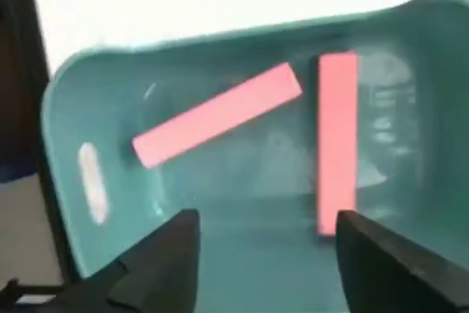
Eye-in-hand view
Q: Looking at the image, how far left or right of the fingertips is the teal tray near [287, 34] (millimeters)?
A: right 9 mm
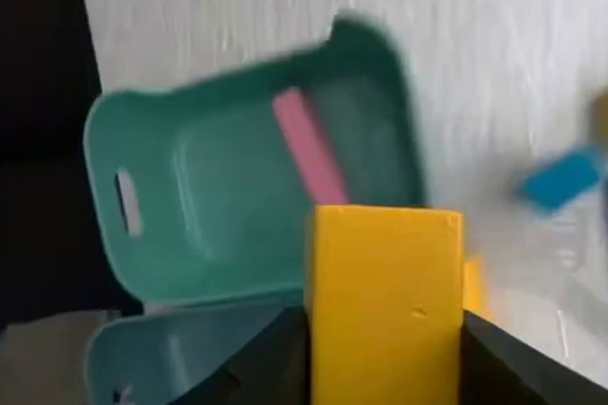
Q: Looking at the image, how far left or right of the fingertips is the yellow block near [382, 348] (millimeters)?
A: left 2 mm
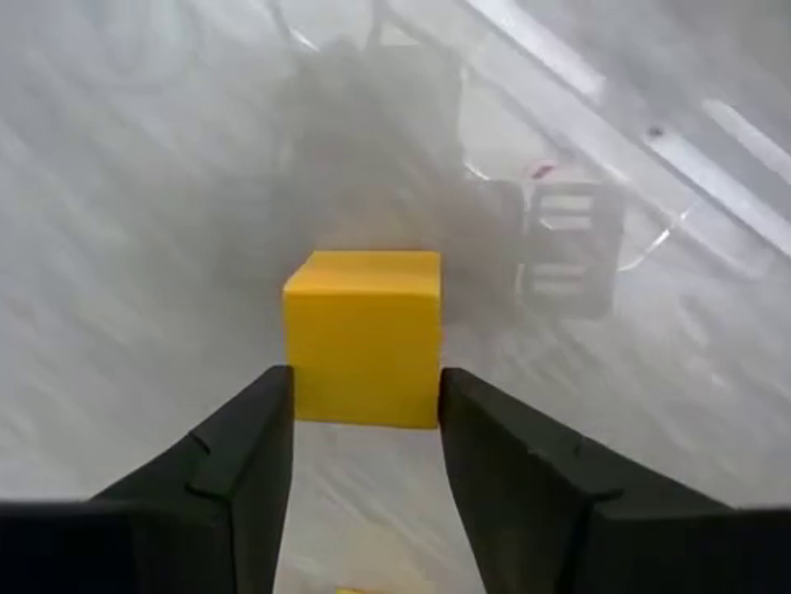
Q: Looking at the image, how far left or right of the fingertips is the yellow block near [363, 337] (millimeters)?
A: left 2 mm
